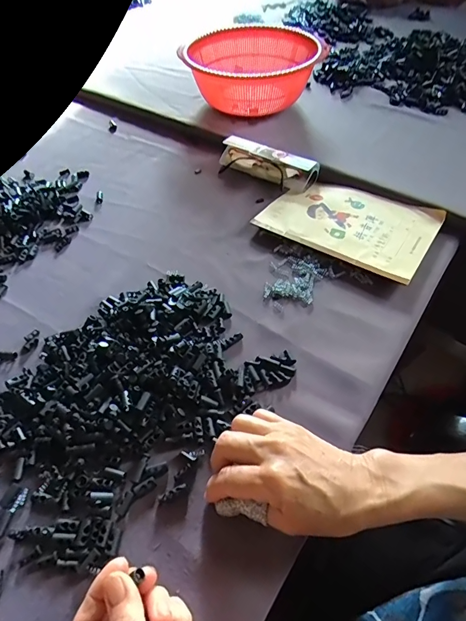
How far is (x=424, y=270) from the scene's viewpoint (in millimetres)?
466

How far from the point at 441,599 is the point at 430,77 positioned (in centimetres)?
84.1

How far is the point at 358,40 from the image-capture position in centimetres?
91.9

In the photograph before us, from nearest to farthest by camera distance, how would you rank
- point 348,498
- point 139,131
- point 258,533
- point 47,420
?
point 348,498 < point 258,533 < point 47,420 < point 139,131

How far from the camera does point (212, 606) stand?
27.1 cm

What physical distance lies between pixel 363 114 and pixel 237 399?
23.39 inches

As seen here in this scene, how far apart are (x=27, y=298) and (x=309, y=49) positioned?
0.646 metres

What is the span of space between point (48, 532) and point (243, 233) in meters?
0.384

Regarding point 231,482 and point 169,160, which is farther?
point 169,160

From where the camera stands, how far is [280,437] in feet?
0.958

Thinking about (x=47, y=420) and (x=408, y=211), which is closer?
(x=47, y=420)

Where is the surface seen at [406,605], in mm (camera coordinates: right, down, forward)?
(129, 219, 289)

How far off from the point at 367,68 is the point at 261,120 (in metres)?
0.318

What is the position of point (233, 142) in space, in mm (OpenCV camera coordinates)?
(0, -265, 612)

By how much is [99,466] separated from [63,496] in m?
0.033

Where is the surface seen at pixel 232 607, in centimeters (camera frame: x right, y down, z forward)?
(-0.1, 20.6, 27.0)

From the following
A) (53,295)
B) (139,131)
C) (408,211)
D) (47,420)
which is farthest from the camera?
(139,131)

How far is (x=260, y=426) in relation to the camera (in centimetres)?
30.3

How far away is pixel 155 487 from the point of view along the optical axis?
1.060 ft

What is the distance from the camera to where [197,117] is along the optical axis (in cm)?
71.8

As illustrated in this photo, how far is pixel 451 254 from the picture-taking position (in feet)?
1.625

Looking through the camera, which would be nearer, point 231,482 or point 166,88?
point 231,482

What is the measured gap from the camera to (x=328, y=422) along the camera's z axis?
0.356 metres
